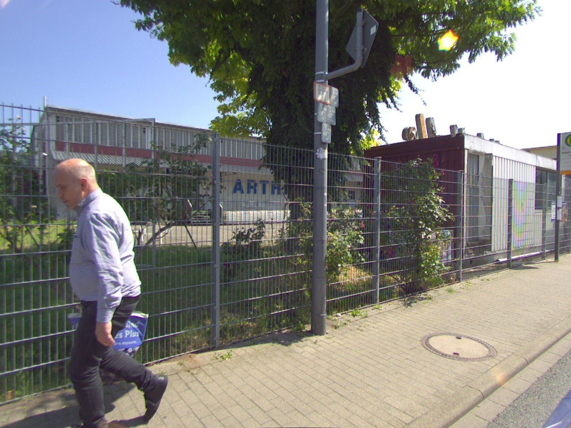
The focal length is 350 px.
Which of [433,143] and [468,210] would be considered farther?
[433,143]

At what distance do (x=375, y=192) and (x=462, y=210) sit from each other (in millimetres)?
2528

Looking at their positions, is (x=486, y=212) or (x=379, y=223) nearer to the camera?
(x=379, y=223)

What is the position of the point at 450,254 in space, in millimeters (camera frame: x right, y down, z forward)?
(3585, 847, 7538)

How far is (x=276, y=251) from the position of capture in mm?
4039

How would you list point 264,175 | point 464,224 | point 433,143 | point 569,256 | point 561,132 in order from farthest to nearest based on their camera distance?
point 569,256
point 561,132
point 433,143
point 464,224
point 264,175

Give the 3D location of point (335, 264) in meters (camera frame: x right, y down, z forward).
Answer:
(1.06, 1.02, 7.44)

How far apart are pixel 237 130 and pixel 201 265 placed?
3.41m

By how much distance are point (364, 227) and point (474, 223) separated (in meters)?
4.61

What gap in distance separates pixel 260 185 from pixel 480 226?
691 cm

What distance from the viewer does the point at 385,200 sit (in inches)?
214

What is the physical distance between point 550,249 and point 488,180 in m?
3.56

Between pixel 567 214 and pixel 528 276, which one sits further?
pixel 567 214

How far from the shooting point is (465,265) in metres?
7.85

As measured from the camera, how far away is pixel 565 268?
807cm

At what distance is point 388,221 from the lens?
210 inches

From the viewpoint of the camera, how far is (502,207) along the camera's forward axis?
8.96 metres

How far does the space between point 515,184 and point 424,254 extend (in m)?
5.63

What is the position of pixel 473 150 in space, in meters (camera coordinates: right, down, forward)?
(4.37, -1.42, 8.03)

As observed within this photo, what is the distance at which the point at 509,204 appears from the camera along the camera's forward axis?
904cm

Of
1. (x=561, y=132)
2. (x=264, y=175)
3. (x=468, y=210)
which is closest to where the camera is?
(x=264, y=175)

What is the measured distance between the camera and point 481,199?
27.7ft

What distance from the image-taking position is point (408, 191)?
5617mm
